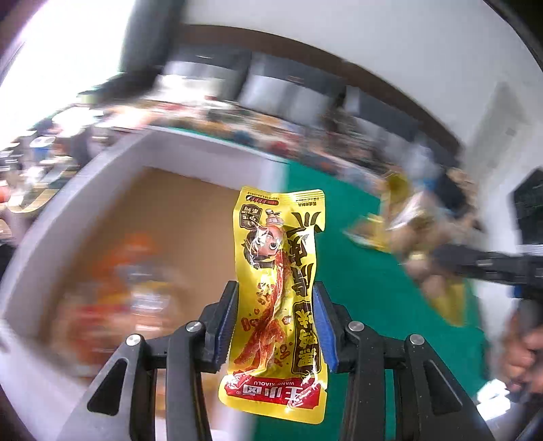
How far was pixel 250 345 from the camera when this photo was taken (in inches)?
4.16

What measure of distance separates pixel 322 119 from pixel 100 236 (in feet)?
3.71

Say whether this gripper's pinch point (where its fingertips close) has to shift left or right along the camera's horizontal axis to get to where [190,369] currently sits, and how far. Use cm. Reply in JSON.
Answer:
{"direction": "left", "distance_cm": 2.7}

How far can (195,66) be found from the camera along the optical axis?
94.7cm

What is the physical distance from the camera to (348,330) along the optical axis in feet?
0.24

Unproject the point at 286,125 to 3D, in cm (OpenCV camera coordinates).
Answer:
(7.3, -63.5, 111.1)

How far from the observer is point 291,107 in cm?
110.1

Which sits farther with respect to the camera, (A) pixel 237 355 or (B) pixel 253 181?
(B) pixel 253 181

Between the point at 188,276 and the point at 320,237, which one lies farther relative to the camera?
the point at 320,237

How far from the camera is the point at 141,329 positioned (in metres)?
0.20

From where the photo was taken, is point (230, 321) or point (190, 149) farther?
point (190, 149)

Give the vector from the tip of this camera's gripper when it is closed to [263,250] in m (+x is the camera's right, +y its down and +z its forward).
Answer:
(-0.006, -0.024, 0.002)

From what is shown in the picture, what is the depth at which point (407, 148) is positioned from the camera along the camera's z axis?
1.19 m

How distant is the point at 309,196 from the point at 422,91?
5.875 feet

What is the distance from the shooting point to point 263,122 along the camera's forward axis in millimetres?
1028

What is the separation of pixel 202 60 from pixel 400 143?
1.45m

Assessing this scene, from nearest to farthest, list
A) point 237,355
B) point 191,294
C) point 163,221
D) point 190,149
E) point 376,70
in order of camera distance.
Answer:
point 237,355
point 191,294
point 163,221
point 190,149
point 376,70

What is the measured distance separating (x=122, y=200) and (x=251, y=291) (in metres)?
0.37

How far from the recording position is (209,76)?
989 mm

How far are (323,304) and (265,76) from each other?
138.4 cm

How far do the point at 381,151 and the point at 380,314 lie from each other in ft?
4.03

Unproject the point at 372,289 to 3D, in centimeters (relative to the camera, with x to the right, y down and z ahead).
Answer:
(20.6, 11.8, 39.1)

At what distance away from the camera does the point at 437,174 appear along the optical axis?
1.20 metres

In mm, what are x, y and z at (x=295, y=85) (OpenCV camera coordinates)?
(129, -897, 1038)

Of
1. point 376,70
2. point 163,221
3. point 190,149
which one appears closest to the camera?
point 163,221

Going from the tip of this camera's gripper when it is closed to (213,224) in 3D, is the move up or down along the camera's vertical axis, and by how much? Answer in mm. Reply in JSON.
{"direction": "up", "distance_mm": 51}

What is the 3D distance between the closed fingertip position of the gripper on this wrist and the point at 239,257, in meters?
0.03
